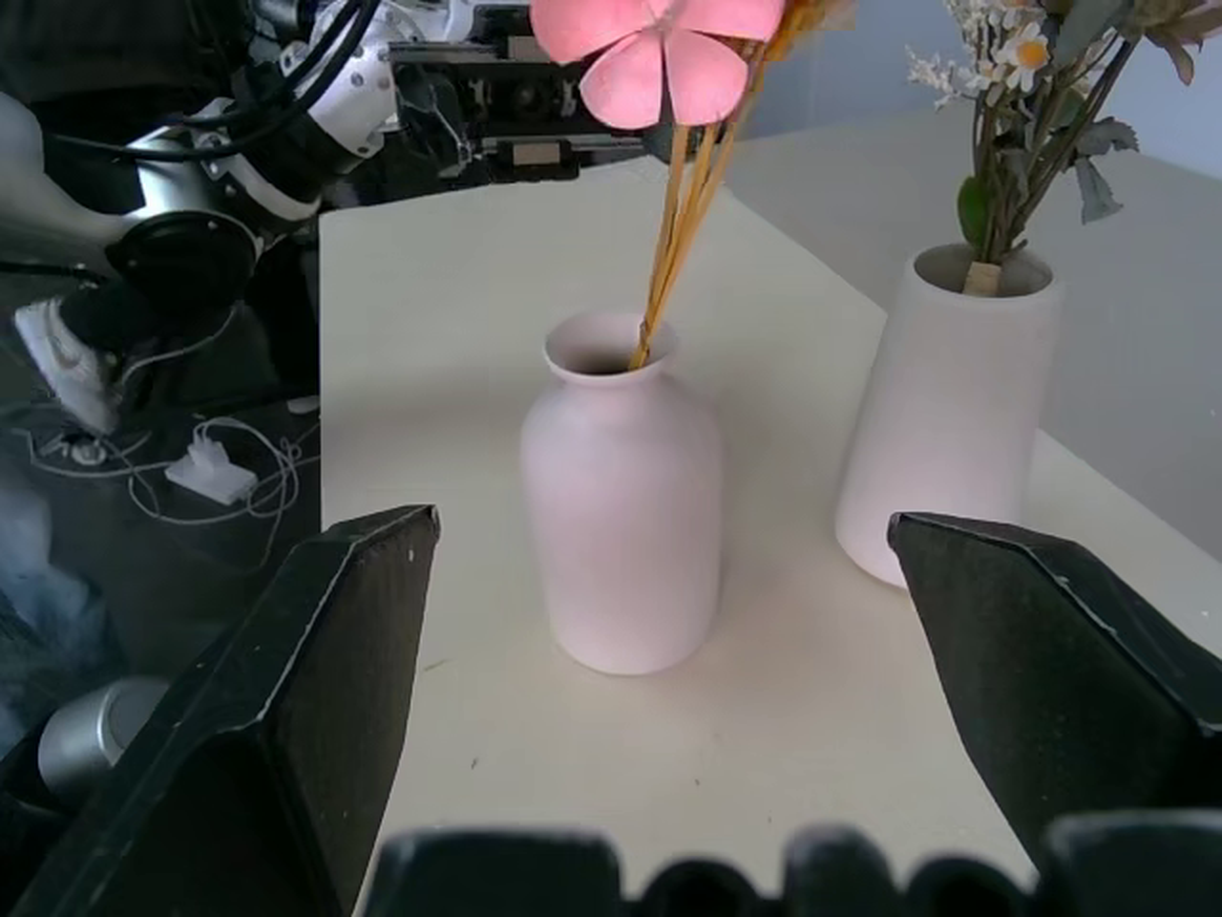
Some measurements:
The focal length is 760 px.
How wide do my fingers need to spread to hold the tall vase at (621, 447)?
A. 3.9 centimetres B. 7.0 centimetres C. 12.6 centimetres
B. 7.0 centimetres

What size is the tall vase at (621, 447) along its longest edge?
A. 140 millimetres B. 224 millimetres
A. 140 millimetres

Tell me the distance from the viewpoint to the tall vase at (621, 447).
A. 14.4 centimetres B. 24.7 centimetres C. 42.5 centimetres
B. 24.7 centimetres

